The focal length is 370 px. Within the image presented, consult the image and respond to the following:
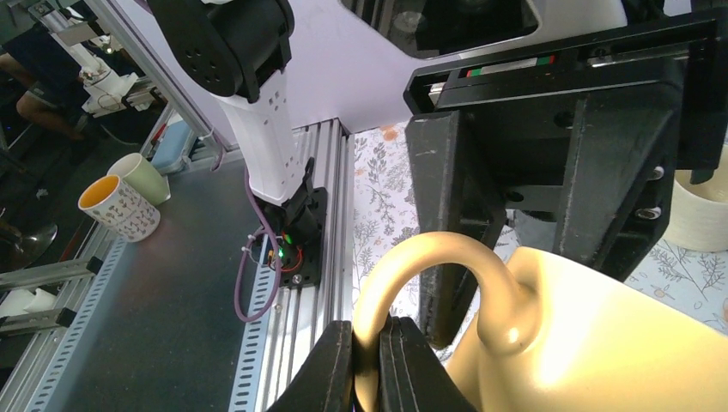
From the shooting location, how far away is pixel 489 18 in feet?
0.34

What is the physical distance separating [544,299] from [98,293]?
0.85 m

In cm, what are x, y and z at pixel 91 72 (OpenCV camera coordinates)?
(-91.3, -45.5, 121.4)

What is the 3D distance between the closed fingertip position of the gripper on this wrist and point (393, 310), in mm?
427

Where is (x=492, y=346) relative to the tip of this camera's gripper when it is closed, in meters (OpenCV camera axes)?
(0.030, 0.000, -0.004)

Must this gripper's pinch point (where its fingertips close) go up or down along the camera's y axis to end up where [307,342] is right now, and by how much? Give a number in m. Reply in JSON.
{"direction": "down", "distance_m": 0.154}

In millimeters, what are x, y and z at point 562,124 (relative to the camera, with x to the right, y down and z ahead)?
(63, -27, 117)

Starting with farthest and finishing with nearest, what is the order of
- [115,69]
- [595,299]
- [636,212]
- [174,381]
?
1. [115,69]
2. [174,381]
3. [636,212]
4. [595,299]

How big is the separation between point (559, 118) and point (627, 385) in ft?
0.26

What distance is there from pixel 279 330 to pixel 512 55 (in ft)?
1.66

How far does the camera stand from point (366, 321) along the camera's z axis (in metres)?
0.09

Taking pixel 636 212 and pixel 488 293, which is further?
pixel 636 212

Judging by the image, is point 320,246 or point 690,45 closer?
point 690,45

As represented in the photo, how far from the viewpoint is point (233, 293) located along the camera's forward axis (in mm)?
606

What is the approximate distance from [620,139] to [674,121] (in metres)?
0.01

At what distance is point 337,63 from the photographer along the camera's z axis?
0.72m

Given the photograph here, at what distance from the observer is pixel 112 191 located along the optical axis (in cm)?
68.9

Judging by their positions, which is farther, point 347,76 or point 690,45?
point 347,76

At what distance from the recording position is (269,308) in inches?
22.33

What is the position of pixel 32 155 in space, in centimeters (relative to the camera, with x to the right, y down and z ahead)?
(-291.3, -46.7, 318.8)

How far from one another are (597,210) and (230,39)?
27.6 cm

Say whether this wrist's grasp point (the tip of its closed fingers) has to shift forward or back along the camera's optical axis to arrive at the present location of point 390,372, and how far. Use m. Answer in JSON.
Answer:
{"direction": "back", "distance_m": 0.025}

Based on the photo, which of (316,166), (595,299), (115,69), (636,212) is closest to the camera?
(595,299)

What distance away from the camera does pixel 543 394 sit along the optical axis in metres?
0.08

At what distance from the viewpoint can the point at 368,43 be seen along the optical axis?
693 mm

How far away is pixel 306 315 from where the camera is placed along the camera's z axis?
1.782 feet

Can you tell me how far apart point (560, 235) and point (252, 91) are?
29.0 cm
